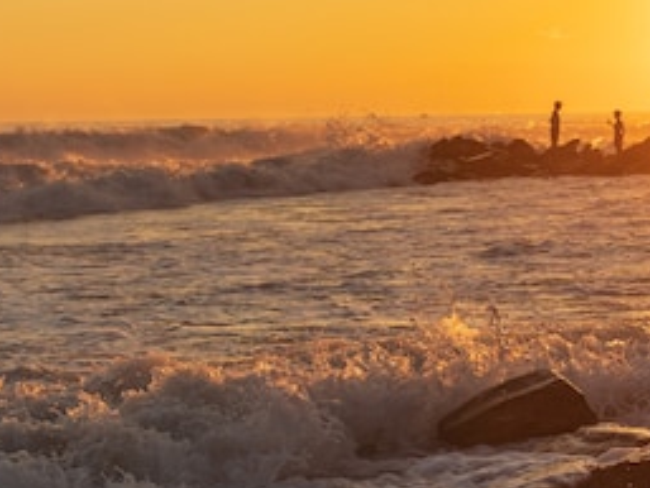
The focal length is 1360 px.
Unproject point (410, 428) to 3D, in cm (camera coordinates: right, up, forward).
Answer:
(75, -160, 1191)

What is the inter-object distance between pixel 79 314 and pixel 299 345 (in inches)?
158

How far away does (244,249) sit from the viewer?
26.8 metres

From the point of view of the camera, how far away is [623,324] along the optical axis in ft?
50.9

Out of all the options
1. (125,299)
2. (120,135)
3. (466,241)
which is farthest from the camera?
(120,135)

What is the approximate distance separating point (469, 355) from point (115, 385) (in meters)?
3.61

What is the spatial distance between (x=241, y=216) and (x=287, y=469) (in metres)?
27.1

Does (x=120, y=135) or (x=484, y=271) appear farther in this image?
(x=120, y=135)

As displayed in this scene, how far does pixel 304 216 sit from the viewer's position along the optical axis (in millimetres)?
36772

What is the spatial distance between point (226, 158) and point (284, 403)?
56.3 m

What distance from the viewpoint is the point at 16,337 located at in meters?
15.5

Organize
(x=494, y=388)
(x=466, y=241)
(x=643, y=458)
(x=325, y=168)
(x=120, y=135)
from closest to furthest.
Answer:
(x=643, y=458) → (x=494, y=388) → (x=466, y=241) → (x=325, y=168) → (x=120, y=135)

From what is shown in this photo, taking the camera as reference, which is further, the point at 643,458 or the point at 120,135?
the point at 120,135

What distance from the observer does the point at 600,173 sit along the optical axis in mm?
52009

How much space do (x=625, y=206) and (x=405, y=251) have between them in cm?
1130

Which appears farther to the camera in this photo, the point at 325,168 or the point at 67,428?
the point at 325,168

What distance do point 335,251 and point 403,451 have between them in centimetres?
1421

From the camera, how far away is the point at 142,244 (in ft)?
95.7

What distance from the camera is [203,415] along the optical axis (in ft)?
36.2

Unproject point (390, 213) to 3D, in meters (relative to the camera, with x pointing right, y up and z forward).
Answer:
(1.75, 0.81, 36.36)

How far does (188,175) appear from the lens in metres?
48.4

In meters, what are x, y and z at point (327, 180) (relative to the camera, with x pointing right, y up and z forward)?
(0.09, 2.47, 53.30)

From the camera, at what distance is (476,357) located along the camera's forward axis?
13.5 m
